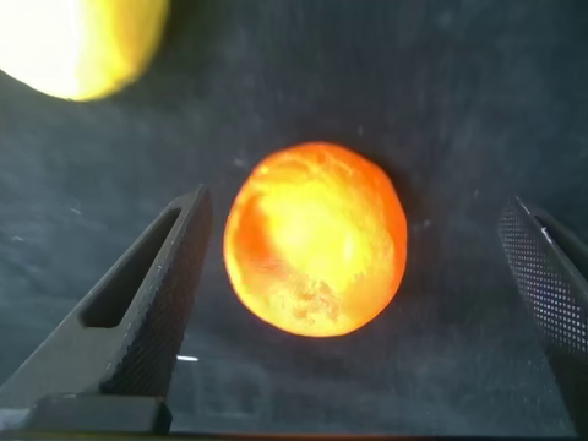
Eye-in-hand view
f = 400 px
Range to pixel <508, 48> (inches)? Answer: 5.9
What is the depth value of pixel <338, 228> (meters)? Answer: 0.128
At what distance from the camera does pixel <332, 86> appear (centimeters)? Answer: 16.7
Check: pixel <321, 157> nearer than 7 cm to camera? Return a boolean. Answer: false
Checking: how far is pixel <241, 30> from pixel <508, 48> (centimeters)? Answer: 10.7
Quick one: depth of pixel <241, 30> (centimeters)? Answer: 16.5
